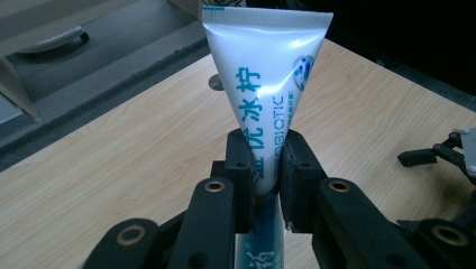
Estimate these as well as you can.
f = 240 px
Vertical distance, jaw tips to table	22.4 cm.
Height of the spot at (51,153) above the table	0.0 cm.
